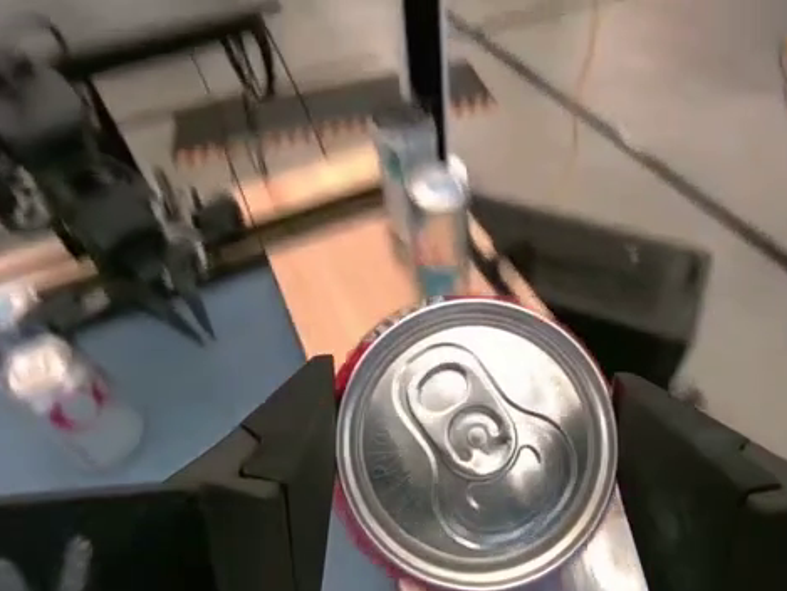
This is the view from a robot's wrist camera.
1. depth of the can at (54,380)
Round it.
42 cm
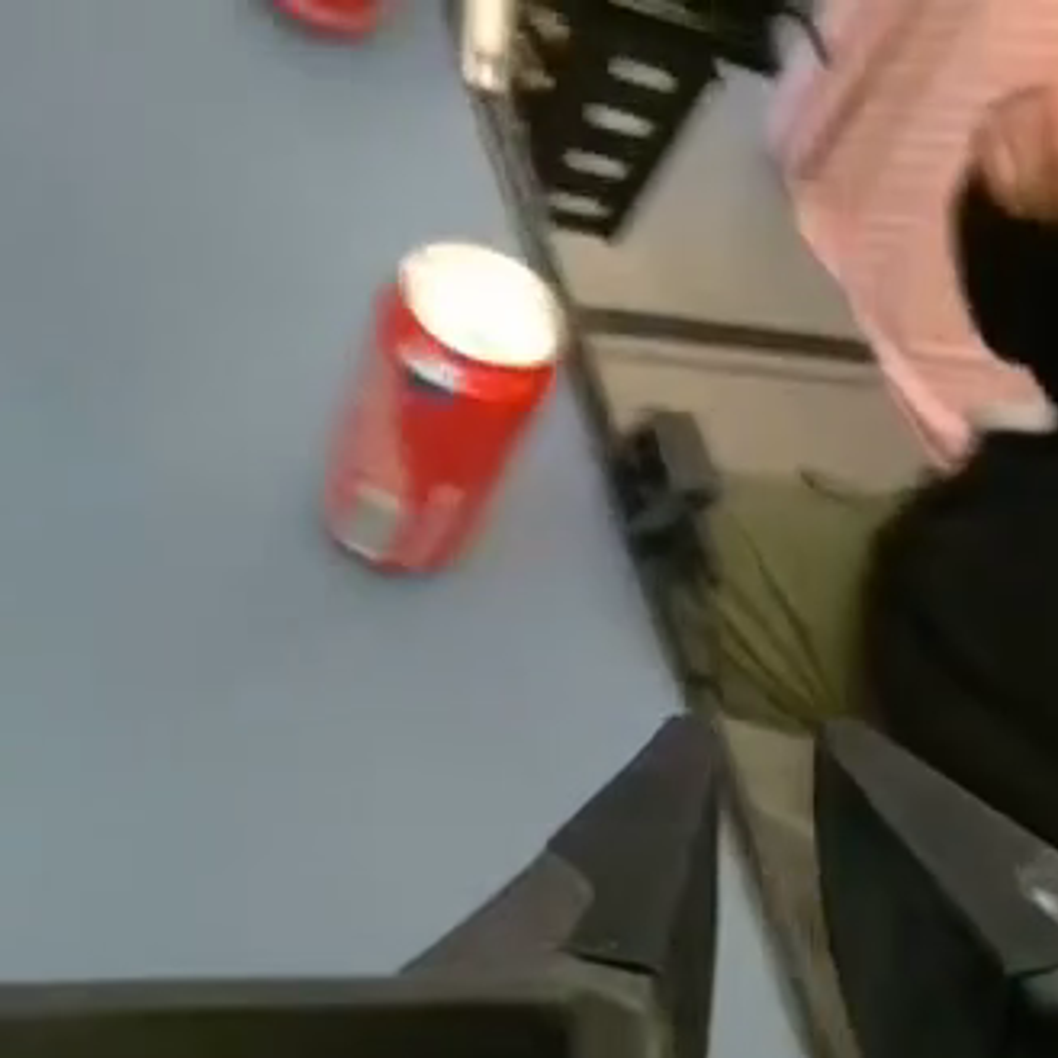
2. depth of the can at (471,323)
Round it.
35 cm
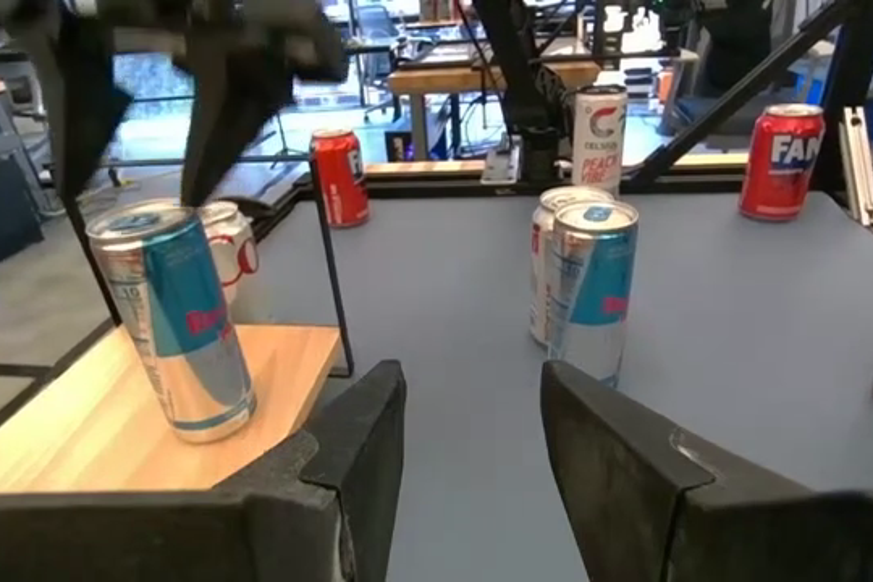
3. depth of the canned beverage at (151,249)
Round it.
26 cm
